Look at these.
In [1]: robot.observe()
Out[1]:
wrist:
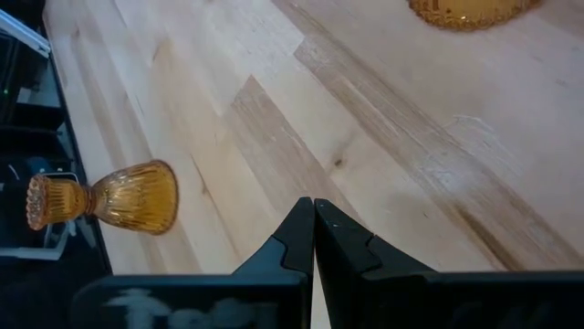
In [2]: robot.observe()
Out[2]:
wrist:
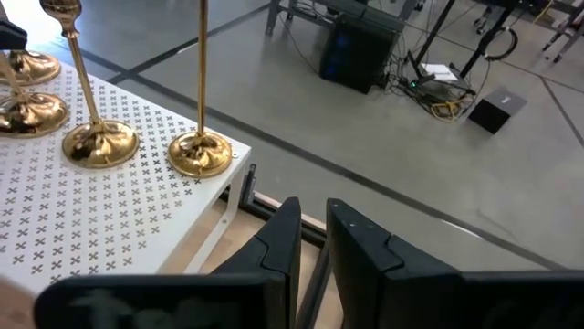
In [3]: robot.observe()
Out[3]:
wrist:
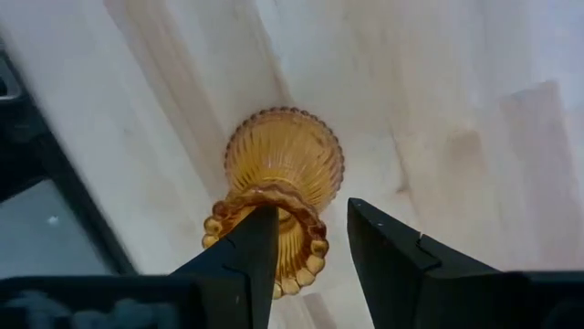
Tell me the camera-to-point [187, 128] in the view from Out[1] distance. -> ~256 mm
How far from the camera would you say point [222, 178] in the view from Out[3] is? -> ~181 mm
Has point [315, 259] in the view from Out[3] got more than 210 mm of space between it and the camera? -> No
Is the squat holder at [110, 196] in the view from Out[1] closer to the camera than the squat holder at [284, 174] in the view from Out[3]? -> No
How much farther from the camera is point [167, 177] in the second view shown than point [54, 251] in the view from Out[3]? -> 95 mm
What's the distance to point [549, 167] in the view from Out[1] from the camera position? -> ~111 mm
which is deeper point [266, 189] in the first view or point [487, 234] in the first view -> Point [266, 189] in the first view
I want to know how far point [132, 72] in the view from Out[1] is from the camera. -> ~326 mm
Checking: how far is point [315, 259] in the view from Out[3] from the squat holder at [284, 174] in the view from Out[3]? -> ~43 mm
